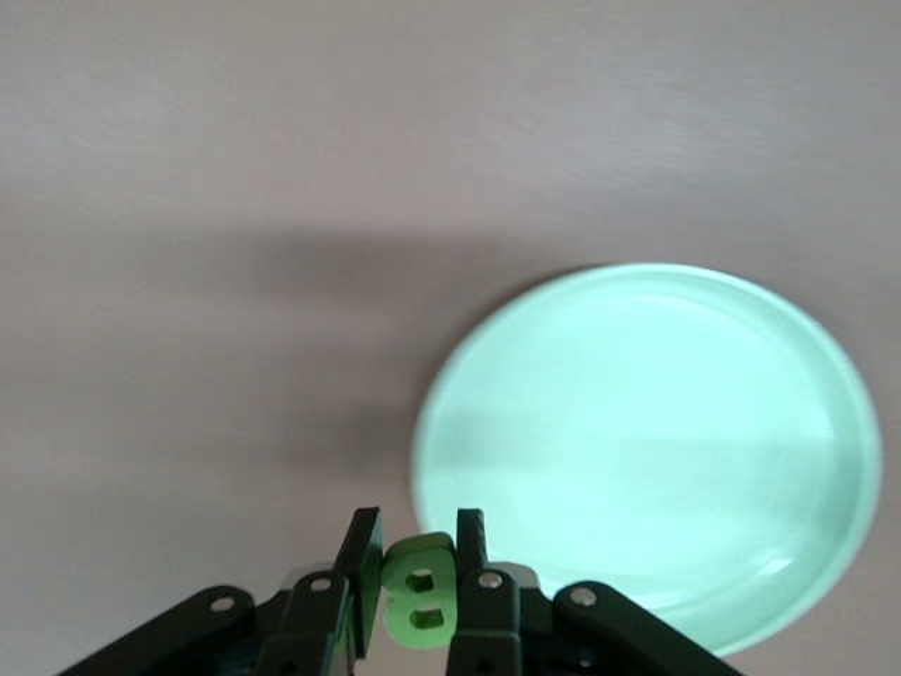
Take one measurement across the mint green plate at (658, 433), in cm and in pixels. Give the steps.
Actual span: about 19.5 cm
Edges: (444, 367), (872, 515)
Apparent span = sqrt((872 - 444)^2 + (515 - 367)^2) = 453 px
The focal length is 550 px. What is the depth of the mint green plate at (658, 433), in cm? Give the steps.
Depth = focal length * actual span / apparent span = 550 * 19.5 / 453 = 23.7 cm
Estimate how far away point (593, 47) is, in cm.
22.4
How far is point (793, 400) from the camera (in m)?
0.244
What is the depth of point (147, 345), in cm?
27.6
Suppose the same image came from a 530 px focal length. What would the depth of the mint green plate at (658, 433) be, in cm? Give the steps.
Depth = focal length * actual span / apparent span = 530 * 19.5 / 453 = 22.8 cm
